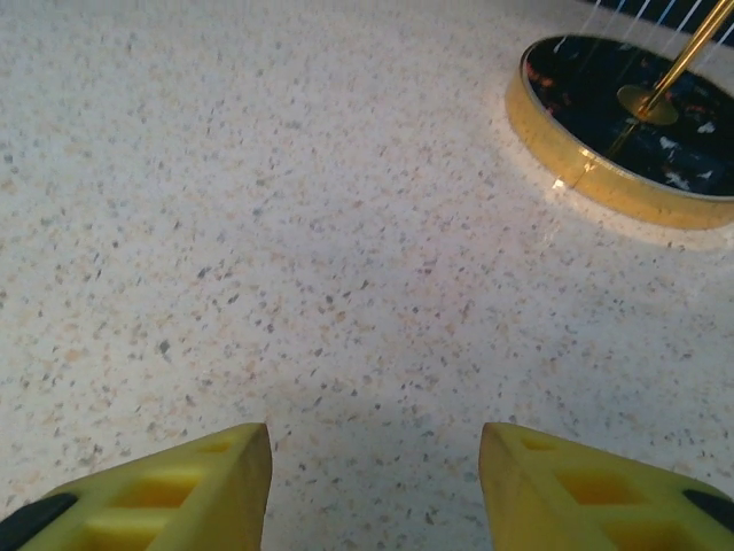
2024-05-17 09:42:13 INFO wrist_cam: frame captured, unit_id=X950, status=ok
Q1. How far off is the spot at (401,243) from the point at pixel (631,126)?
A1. I get 15.3 cm.

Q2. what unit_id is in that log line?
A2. The unit_id is X950.

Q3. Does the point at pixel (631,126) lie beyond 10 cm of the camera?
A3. yep

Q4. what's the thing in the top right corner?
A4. A round gold-rimmed base with a rod

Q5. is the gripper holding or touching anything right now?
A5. No, the fingers are open with nothing between them.

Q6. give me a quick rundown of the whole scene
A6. Two yellow gripper fingers reach in from the bottom edge over a pale speckled surface. At the top right is a round base with a gold rim, a dark glossy top and a gold rod rising from it. The rest of the surface is clear.

